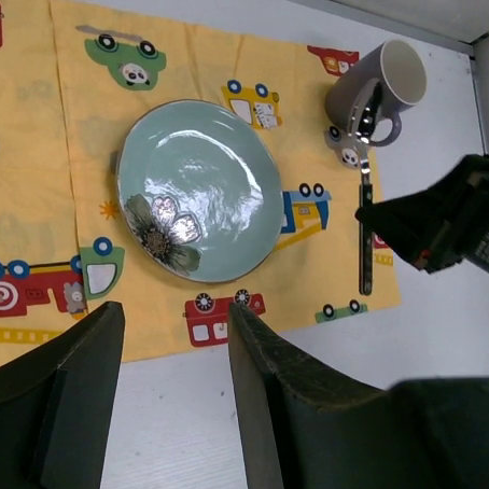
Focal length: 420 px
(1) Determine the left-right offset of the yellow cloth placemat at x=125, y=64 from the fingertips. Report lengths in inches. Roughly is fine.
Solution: 2 in left
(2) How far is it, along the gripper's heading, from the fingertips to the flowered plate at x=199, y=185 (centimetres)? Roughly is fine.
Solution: 27 cm
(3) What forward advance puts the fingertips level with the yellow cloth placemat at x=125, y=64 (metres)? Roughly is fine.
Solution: 0.36 m
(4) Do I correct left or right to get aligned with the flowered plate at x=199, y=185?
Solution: right
